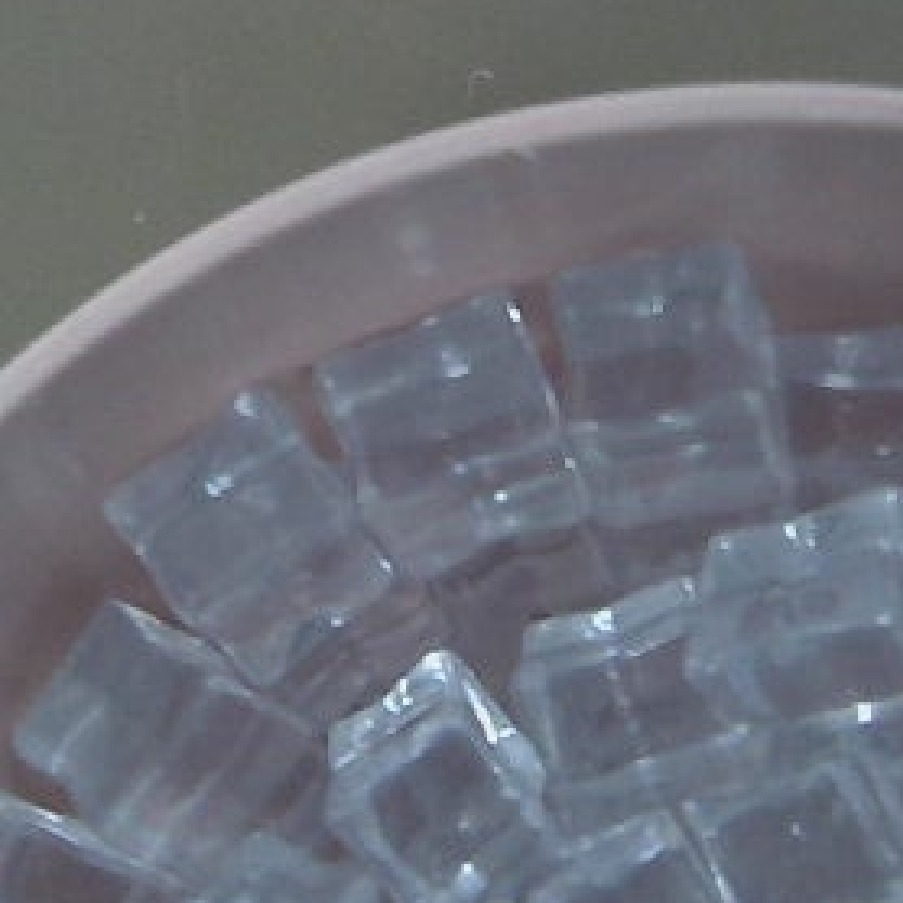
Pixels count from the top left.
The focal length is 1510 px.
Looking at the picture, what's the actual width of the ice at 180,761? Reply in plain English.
Best guess: 0.03 m.
